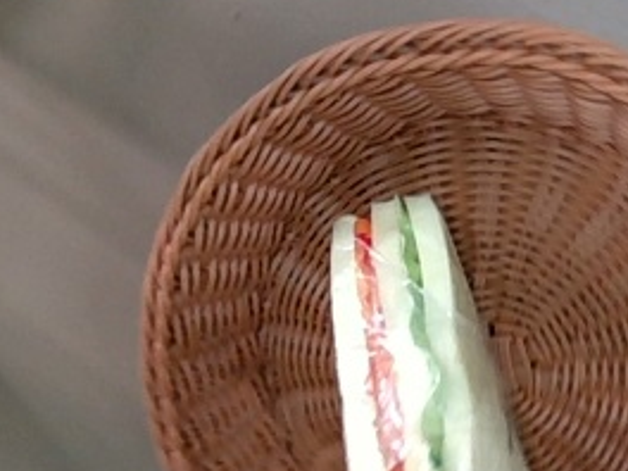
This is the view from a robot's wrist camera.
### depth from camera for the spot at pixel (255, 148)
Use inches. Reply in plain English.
The distance from the camera to the spot at pixel (255, 148) is 15.2 in.

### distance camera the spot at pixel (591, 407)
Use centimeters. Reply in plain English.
The range from the camera to the spot at pixel (591, 407) is 39.3 cm.

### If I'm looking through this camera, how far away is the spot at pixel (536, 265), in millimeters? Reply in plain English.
The camera sees the spot at pixel (536, 265) at a depth of 390 mm.

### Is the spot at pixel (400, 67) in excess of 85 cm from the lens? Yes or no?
No

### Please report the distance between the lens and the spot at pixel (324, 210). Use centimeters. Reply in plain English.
From where the picture was taken, the spot at pixel (324, 210) is about 42.3 cm away.

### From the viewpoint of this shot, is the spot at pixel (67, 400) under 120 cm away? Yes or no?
Yes

